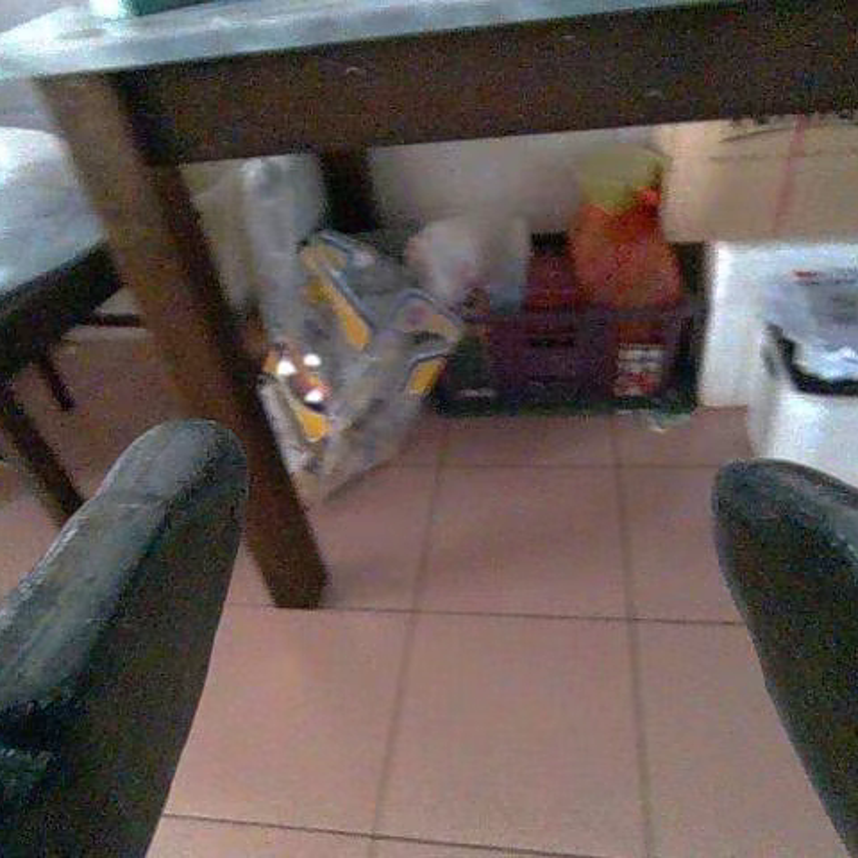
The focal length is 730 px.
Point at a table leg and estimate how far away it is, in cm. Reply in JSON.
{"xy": [156, 242], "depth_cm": 59.5}
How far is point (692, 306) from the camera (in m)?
1.06
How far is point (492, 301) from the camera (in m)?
1.15
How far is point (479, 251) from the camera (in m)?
1.10
